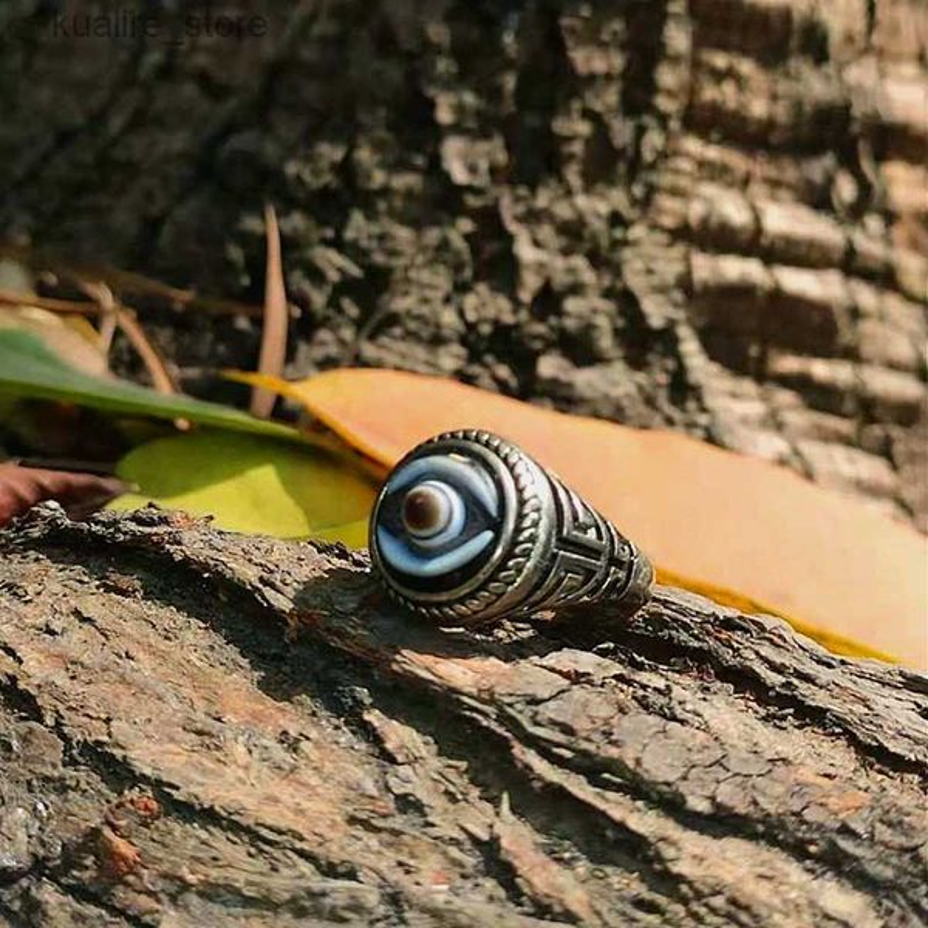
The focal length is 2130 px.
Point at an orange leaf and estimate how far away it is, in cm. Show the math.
Pixel: (673, 504)
Edges: (246, 375), (924, 602)
Apparent span = √((924 - 246)² + (602 - 375)²) = 715 px
Real span ≈ 7.2 cm
Depth = focal length · real span / apparent span = 2130 · 7.2 / 715 = 21.4 cm
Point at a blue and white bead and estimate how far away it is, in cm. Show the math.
Pixel: (435, 518)
Edges: (395, 571), (477, 464)
Apparent span = √((477 - 395)² + (571 - 464)²) = 135 px
Real span ≈ 1.0 cm
Depth = focal length · real span / apparent span = 2130 · 1.0 / 135 = 15.8 cm
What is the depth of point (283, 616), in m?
0.167
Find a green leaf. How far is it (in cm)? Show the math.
Pixel: (252, 486)
Edges: (119, 464), (370, 504)
Apparent span = √((370 - 119)² + (504 - 464)²) = 254 px
Real span ≈ 2.5 cm
Depth = focal length · real span / apparent span = 2130 · 2.5 / 254 = 21.0 cm
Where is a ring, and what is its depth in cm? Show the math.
Pixel: (497, 535)
Edges: (376, 504), (651, 579)
Apparent span = √((651 - 376)² + (579 - 504)²) = 285 px
Real span ≈ 2.2 cm
Depth = focal length · real span / apparent span = 2130 · 2.2 / 285 = 16.4 cm
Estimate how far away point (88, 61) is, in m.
0.242
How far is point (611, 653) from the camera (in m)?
0.170
